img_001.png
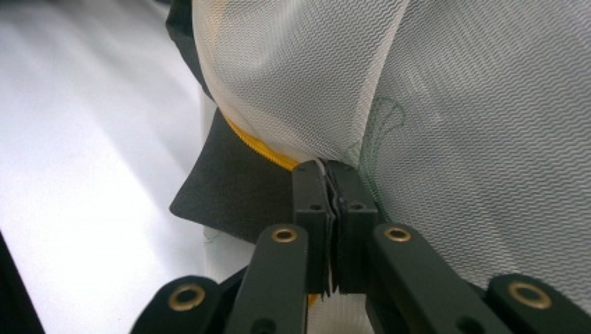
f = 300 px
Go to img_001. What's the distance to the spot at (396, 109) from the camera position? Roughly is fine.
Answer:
4 inches
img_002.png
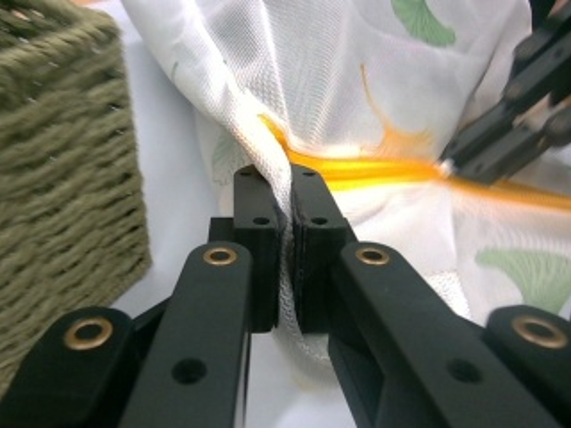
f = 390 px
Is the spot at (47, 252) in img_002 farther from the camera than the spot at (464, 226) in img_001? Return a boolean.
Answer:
true
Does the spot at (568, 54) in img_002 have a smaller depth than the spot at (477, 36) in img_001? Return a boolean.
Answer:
false
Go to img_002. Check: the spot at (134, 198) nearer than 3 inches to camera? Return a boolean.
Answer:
false
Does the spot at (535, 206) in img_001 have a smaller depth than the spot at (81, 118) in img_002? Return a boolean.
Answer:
true
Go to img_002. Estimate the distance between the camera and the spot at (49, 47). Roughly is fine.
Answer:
4 inches
